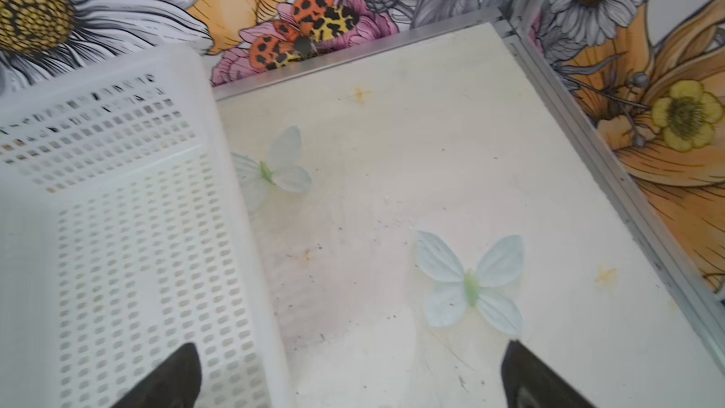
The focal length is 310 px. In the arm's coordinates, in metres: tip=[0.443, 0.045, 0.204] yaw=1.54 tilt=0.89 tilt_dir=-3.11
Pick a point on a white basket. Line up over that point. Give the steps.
White basket: pixel (91, 261)
Going straight down, the gripper lands at: (365, 338)
Error right in the image ≈ -0.283 m
Error up in the image ≈ 0.068 m
Image right, in the arm's axes = (cos(yaw), sin(yaw)) = (cos(1.54), sin(1.54)) = (0.031, 1.000)
Image up, in the arm's axes = (-sin(yaw), cos(yaw)) = (-1.000, 0.031)
Move = error right * image right + error up * image up = -0.283 * (0.031, 1.000) + 0.068 * (-1.000, 0.031) = (-0.077, -0.281) m
New position = tip + move = (0.443, 0.045) + (-0.077, -0.281) = (0.366, -0.236) m
Length of the move = sqrt((-0.077)^2 + (-0.281)^2) = 0.291 m
Lined up before moving (within 0.02 m)? 0.291 >= 0.02, so no
